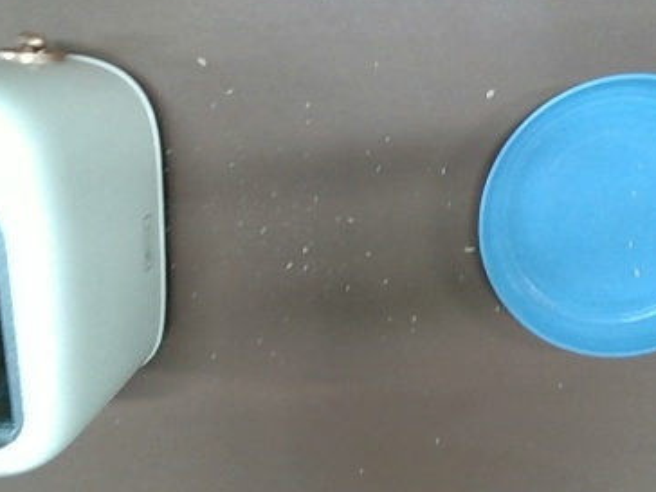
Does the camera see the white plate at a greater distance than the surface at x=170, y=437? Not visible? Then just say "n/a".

n/a

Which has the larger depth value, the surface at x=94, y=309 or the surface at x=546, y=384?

The surface at x=546, y=384.

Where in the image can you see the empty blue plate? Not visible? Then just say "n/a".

x=628, y=213

